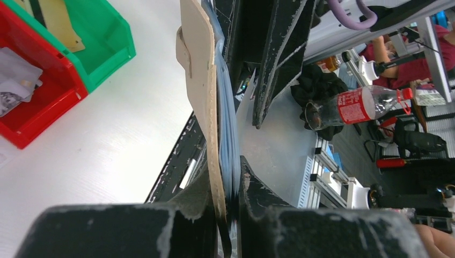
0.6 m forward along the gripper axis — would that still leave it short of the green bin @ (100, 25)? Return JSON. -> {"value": false}
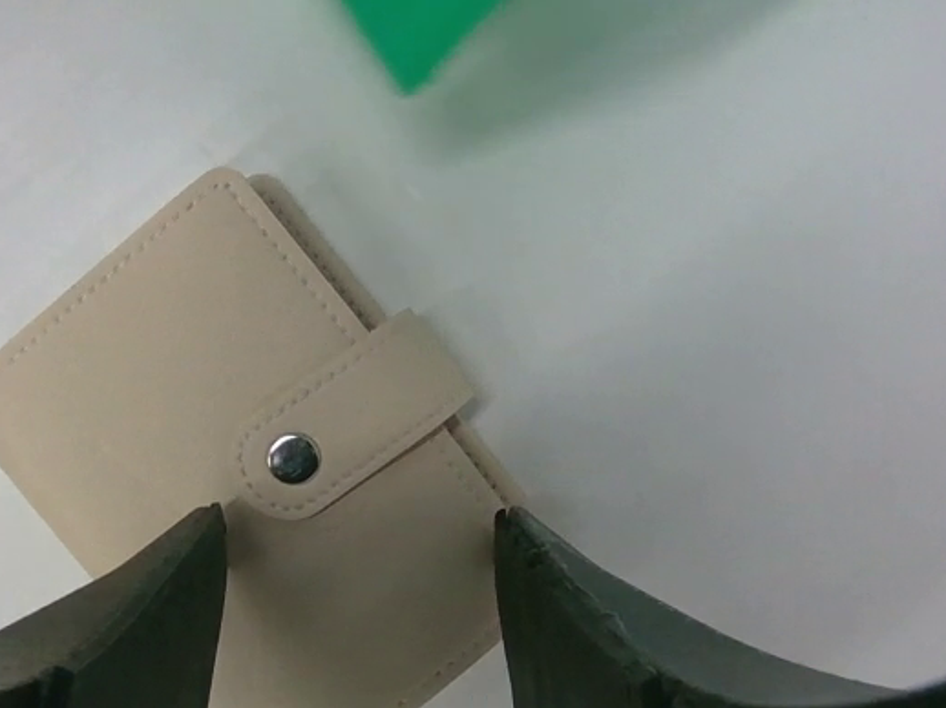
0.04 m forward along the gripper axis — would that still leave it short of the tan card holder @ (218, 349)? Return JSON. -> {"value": false}
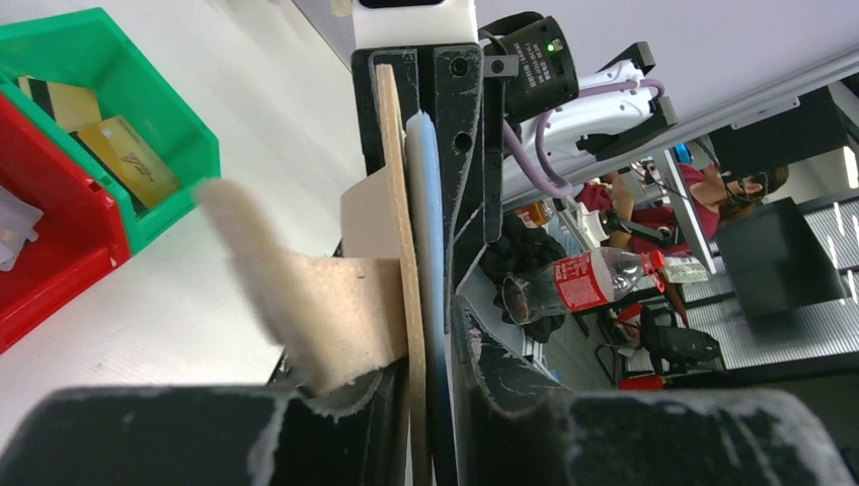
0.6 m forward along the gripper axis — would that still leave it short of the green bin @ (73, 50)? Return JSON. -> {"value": false}
